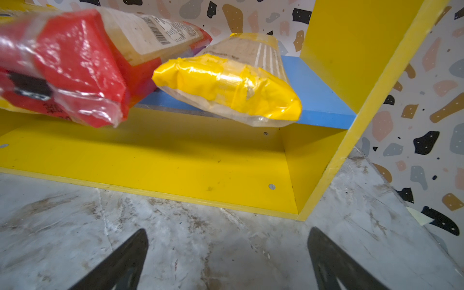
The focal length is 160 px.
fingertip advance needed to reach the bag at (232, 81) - 1.4 in
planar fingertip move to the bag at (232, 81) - right: 0.2 in, up: 3.0 in
